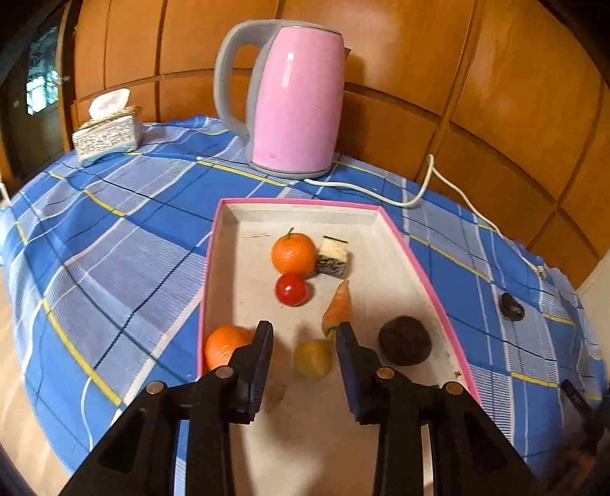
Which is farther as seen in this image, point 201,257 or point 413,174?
point 413,174

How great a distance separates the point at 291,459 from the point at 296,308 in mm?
117

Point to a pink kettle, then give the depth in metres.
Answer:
(296, 102), 0.250 metres

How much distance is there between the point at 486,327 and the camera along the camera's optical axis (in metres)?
0.216

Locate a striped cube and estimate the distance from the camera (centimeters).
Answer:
[334, 256], 19.7 centimeters

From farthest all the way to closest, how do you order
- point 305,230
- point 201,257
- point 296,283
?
point 305,230 > point 201,257 > point 296,283

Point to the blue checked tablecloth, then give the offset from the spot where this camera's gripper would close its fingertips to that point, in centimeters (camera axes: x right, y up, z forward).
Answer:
(114, 244), offset (-21.5, 5.9, 7.2)

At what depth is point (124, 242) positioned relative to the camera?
0.207 metres

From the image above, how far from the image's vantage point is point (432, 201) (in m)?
0.394

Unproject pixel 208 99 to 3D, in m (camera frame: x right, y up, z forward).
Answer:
(-0.250, 0.439, 0.466)

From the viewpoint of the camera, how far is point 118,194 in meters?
0.267

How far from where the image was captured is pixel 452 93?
0.291 metres

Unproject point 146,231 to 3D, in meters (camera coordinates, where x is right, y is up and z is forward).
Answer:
(-0.181, 0.039, 0.224)

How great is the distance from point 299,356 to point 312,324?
0.043 metres

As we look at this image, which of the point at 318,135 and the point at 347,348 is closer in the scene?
the point at 347,348

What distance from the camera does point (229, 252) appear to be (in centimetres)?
21.5

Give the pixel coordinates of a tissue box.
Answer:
[108, 132]

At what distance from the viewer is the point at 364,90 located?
358 millimetres

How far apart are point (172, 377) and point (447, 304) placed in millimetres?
272

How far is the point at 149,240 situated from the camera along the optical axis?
215 mm

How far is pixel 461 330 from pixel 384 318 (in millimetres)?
104

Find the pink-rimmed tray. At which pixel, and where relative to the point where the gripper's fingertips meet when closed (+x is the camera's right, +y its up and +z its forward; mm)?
(427,282), offset (115, 19, 63)
